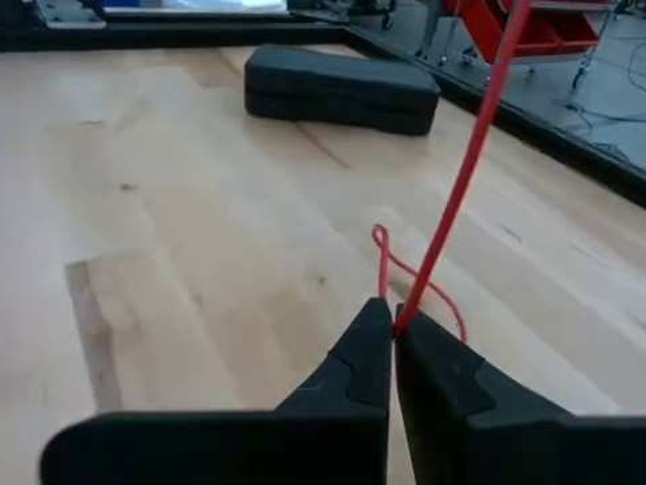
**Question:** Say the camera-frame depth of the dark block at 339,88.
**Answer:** 34.4 centimetres

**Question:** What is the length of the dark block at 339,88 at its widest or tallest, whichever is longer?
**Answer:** 15.5 centimetres

